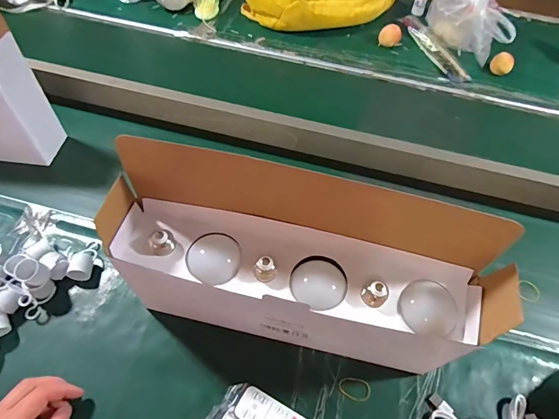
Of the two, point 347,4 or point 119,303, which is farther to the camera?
point 347,4

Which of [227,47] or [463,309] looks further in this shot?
[227,47]

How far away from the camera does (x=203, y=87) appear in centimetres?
92.2

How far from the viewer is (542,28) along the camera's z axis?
991mm

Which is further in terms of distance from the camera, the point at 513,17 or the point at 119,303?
the point at 513,17

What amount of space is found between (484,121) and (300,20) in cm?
46.5

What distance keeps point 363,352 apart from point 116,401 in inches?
11.71

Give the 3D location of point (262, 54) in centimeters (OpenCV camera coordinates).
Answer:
(-4.0, -35.4, 86.7)

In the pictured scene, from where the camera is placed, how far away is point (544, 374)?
1.562ft

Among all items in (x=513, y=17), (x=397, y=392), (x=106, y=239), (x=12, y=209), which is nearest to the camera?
(x=106, y=239)

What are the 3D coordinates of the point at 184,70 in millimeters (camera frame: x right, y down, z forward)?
(-225, -330, 905)

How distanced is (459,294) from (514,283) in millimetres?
62

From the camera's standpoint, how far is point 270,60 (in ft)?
2.852

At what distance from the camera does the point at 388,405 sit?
44.9cm

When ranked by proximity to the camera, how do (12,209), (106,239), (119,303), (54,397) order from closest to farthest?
(106,239) < (54,397) < (119,303) < (12,209)

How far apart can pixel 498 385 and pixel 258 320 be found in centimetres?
31.0

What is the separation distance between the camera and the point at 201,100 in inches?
24.23

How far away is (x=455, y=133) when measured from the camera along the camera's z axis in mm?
793

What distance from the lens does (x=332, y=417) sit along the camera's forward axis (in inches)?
17.32

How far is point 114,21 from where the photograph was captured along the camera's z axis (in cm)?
94.1

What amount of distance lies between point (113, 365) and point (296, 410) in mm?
226

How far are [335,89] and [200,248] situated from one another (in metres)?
0.569

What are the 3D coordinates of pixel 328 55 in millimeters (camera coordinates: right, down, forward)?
(112, -350, 863)
